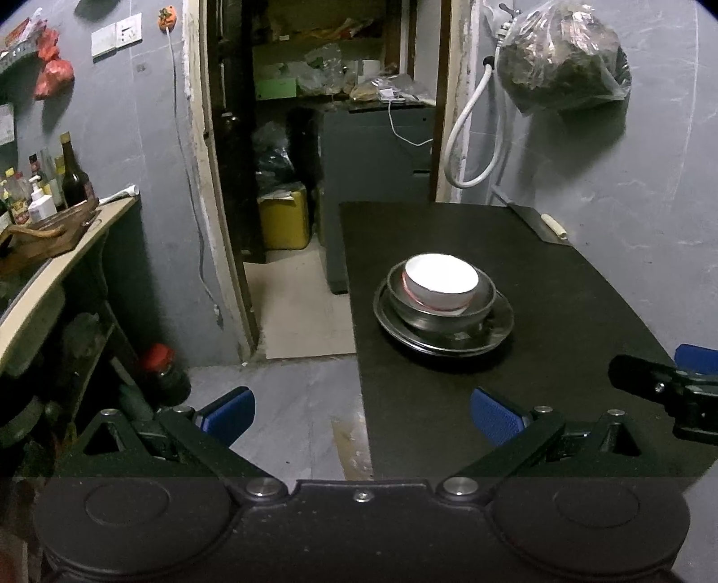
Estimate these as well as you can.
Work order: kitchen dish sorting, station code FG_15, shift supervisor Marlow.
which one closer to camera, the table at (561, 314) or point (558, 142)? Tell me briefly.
The table at (561, 314) sits closer.

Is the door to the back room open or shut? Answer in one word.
Open

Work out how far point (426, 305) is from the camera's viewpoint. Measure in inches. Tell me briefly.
Estimated at 14.3 in.

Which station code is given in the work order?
FG_15

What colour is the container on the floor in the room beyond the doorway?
Yellow

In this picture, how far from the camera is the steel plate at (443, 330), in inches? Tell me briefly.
The camera is 14.0 in from the steel plate at (443, 330).

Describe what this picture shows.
A gripper faces a dark table with stacked dishes on it, beside a doorway into a cluttered room and a side counter with bottles.

